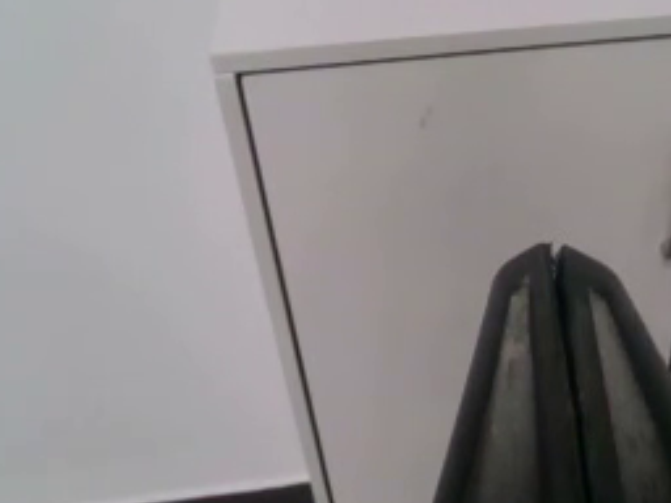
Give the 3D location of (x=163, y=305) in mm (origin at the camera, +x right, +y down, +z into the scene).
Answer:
(-180, 60, 966)

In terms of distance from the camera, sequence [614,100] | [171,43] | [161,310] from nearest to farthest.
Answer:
[614,100], [171,43], [161,310]

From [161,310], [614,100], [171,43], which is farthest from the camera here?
[161,310]

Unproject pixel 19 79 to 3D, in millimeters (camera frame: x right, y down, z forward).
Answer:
(-265, -145, 806)

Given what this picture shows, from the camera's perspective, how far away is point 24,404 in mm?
1049

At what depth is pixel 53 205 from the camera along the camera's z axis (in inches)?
34.85

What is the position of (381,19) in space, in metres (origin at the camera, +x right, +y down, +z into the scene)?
(0.025, -0.121, 0.464)

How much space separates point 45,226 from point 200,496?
1.492 feet

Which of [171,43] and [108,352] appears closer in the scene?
[171,43]

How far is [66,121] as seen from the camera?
831 mm

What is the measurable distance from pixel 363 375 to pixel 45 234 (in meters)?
0.438

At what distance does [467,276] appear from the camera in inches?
21.67

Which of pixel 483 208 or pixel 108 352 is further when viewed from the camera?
pixel 108 352

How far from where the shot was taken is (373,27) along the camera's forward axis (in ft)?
1.506

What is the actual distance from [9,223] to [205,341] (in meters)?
0.233

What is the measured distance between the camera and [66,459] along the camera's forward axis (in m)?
1.113

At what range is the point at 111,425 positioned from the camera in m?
1.080

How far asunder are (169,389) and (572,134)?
0.687m

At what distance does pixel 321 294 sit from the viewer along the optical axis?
0.550 m

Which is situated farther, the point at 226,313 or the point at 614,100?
the point at 226,313

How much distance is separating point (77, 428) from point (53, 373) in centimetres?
9.4

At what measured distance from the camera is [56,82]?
2.652 feet

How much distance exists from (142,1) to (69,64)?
89 mm
